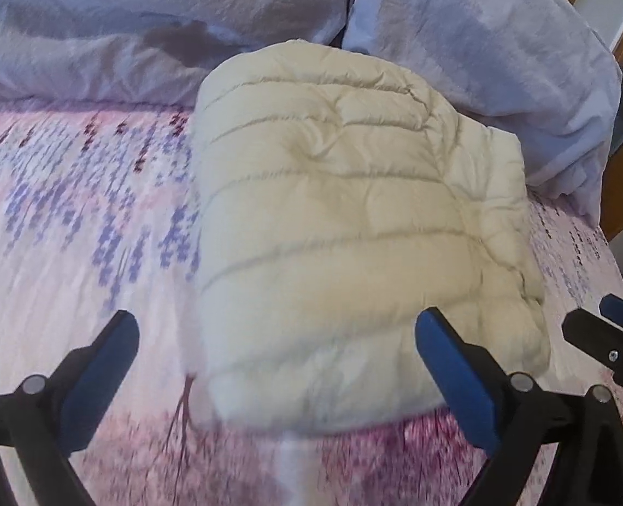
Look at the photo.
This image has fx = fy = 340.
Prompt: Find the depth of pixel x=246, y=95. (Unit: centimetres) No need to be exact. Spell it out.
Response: Twenty-two centimetres.

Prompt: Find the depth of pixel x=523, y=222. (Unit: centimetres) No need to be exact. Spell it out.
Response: Twenty-five centimetres.

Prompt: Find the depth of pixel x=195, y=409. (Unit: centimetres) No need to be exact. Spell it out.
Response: Twenty centimetres.

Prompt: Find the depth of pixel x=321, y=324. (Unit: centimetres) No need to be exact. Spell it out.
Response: Sixteen centimetres.

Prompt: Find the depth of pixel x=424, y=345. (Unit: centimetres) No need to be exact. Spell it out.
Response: Eleven centimetres.

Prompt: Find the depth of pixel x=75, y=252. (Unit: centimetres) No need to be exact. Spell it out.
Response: Twenty-two centimetres.

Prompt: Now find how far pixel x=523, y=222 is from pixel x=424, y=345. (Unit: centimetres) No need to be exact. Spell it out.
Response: Twenty-one centimetres.

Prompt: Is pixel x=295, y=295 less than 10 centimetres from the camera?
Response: No.

